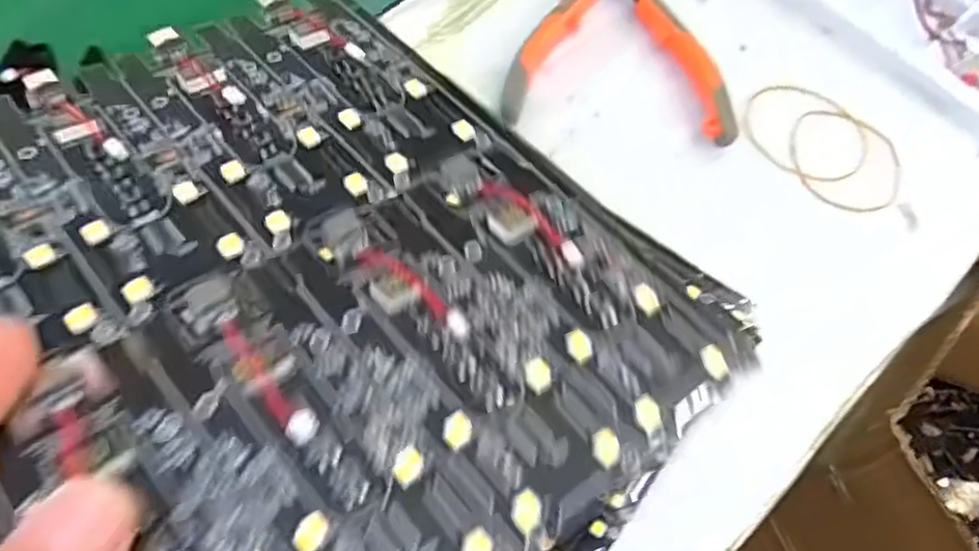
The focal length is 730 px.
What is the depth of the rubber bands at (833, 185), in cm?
39.2
